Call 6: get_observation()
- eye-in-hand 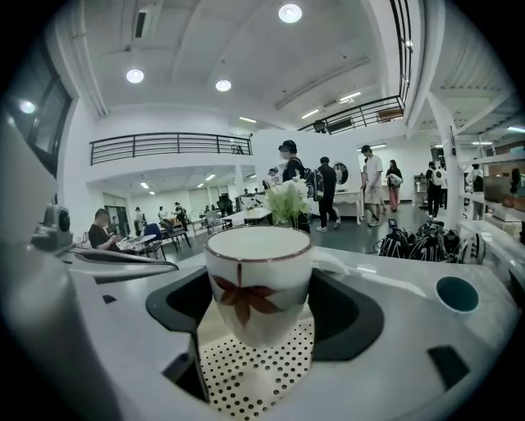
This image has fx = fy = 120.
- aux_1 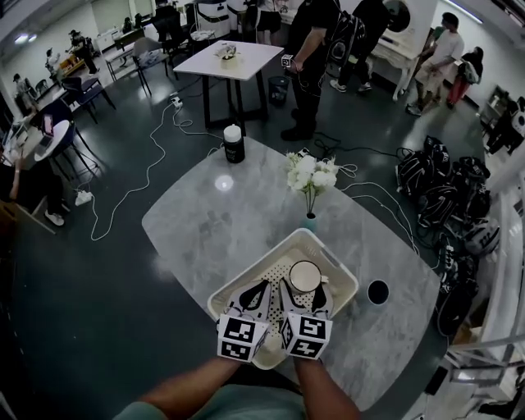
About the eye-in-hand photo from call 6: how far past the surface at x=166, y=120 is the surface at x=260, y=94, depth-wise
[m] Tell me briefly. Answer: Estimated 1.42 metres.
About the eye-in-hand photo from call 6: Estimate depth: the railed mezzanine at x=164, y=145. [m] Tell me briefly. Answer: I'd estimate 3.27 metres.
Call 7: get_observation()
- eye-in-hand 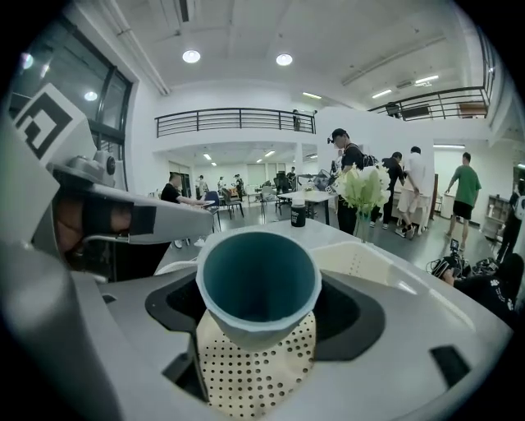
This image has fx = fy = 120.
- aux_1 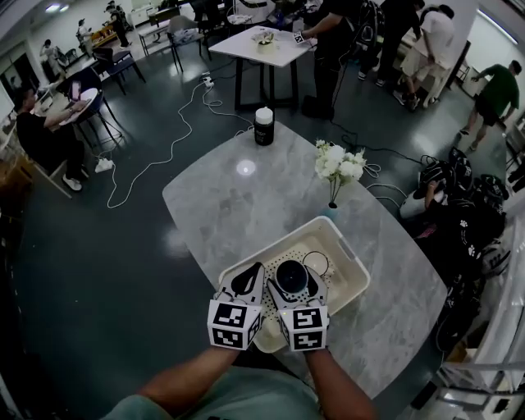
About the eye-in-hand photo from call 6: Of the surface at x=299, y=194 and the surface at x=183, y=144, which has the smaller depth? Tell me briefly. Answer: the surface at x=299, y=194
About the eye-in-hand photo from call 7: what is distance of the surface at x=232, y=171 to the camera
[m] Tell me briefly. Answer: About 6.47 metres from the camera.
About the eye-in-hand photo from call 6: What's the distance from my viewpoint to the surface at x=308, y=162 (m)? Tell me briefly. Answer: Somewhere near 3.36 metres.
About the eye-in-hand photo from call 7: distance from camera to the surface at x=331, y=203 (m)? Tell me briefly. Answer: Somewhere near 3.60 metres.
